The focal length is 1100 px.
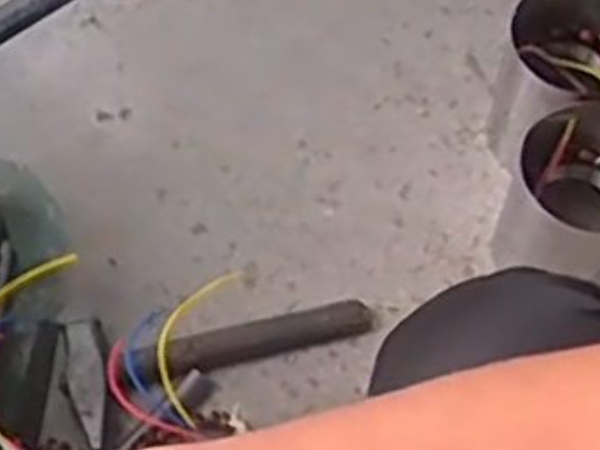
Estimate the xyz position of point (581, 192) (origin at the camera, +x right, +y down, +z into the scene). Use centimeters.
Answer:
(25.1, -2.8, 99.4)

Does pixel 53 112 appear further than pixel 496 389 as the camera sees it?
Yes

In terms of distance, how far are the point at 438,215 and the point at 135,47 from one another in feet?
1.199

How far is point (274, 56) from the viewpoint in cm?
115.2

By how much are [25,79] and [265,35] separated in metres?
0.254

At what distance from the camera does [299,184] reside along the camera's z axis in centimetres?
108.1

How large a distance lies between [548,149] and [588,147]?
0.048 metres

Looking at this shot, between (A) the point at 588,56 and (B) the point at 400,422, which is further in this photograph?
(A) the point at 588,56

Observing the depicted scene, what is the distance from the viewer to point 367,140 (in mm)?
1103

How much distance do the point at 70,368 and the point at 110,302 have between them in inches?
3.80

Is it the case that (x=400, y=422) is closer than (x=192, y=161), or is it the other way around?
(x=400, y=422)

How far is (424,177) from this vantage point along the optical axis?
108.4 cm

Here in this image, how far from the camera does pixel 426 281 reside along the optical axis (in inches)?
40.41

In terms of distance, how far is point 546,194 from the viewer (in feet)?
3.284

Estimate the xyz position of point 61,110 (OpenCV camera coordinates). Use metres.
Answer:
(-0.244, -0.117, 1.131)

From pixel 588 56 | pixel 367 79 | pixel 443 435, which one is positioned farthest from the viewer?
pixel 367 79

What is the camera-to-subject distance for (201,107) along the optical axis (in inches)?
44.42

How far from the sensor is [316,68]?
114.2cm

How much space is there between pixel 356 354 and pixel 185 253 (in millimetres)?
188

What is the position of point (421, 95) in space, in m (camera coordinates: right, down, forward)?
(0.122, -0.131, 1.127)

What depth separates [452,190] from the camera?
1.070 meters

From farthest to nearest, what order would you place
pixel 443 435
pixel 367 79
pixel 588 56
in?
pixel 367 79 > pixel 588 56 > pixel 443 435

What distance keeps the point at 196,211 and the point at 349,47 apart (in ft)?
0.797
